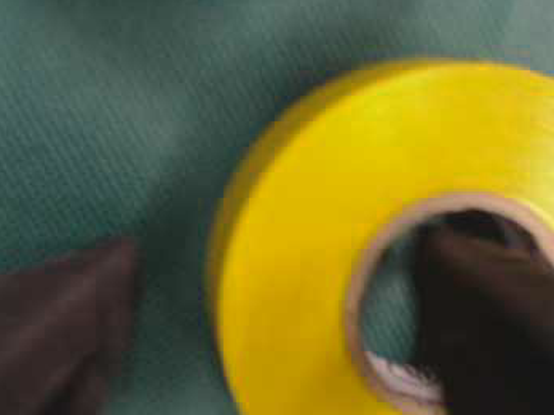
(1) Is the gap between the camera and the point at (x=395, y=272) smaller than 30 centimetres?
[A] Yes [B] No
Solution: A
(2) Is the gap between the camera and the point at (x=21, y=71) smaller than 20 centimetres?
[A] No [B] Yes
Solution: B
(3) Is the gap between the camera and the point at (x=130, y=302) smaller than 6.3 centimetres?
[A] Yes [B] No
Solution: B
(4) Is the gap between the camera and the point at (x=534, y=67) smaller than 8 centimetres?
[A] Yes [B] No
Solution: B
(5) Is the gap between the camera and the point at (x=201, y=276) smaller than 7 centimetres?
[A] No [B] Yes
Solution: A
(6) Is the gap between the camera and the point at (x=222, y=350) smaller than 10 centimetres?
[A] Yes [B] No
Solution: B
